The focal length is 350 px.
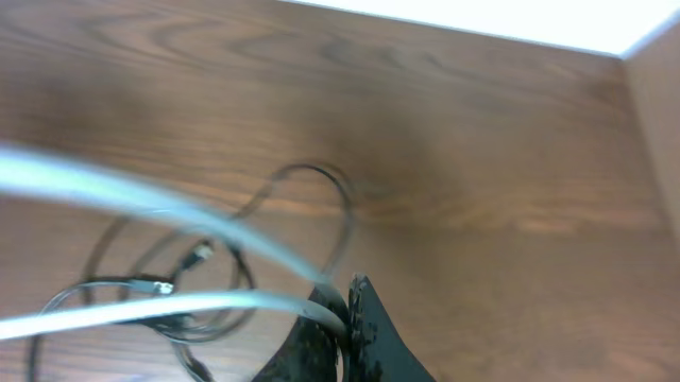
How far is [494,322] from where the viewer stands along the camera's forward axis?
43.5 centimetres

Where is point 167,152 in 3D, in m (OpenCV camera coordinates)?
(-0.213, -0.047, 0.432)

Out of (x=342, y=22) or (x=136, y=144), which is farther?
(x=342, y=22)

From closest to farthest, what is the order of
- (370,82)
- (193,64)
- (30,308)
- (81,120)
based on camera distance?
(30,308), (81,120), (193,64), (370,82)

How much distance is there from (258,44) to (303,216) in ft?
0.888

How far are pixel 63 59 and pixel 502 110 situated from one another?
2.075 ft

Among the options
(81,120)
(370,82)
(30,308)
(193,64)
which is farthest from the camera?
(370,82)

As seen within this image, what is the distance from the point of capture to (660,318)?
0.478 meters

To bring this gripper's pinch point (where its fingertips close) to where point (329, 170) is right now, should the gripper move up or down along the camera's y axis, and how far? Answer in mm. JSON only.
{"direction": "up", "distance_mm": 60}

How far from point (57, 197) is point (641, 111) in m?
0.888

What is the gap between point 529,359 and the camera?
0.428 m

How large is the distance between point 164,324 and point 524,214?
48.6 cm

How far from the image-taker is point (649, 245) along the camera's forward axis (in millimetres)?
515

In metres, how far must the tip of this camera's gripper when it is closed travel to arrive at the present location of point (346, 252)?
0.340

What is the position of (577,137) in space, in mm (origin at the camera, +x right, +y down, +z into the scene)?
(393, -85, 559)

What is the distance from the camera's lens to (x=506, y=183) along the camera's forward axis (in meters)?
0.506

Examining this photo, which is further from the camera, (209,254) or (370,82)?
(370,82)

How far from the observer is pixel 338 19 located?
0.550m

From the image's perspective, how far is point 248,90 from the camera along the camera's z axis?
48.0cm

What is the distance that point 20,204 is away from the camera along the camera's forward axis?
1.257 feet

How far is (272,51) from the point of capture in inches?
20.03

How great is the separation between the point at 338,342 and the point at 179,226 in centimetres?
39.0

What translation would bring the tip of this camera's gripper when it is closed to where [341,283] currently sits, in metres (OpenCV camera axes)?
(0.006, 0.080, 0.323)

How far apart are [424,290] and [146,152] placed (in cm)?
38.8

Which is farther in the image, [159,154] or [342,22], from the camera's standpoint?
[342,22]

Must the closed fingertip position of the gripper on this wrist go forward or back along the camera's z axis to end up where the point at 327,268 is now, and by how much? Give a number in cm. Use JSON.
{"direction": "forward", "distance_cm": 32.6}

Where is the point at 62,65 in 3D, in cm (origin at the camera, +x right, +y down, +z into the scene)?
(-35.7, -16.2, 44.4)
